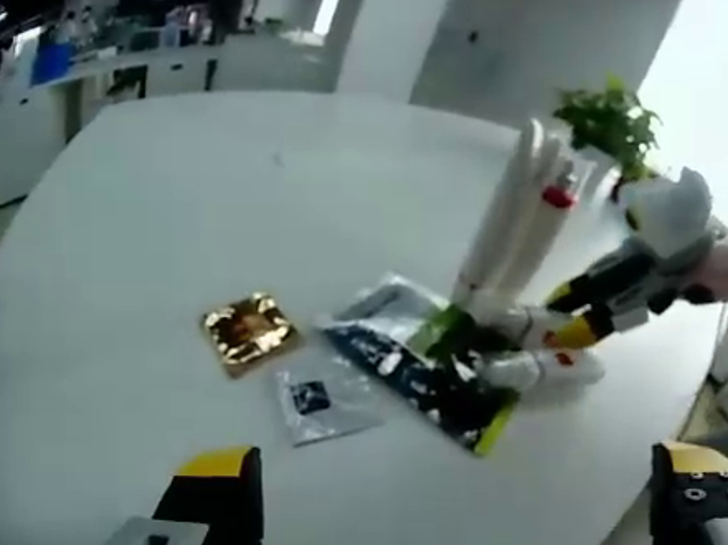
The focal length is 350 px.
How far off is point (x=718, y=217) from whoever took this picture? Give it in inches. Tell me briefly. The estimated depth of point (x=718, y=217) from the camera is 49.3 in.
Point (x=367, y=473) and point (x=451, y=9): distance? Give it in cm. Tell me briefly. Between point (x=367, y=473) and point (x=451, y=9), the distance is 365.7 cm.
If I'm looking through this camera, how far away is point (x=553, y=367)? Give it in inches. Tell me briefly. The depth of point (x=553, y=367) is 9.2 in.
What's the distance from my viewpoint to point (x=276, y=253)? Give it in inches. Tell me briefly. The z-distance from the camera to point (x=276, y=253) is 13.0 in.
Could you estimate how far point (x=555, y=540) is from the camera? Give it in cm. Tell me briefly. Point (x=555, y=540) is at a depth of 14.7 cm.
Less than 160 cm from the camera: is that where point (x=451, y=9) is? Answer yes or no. no
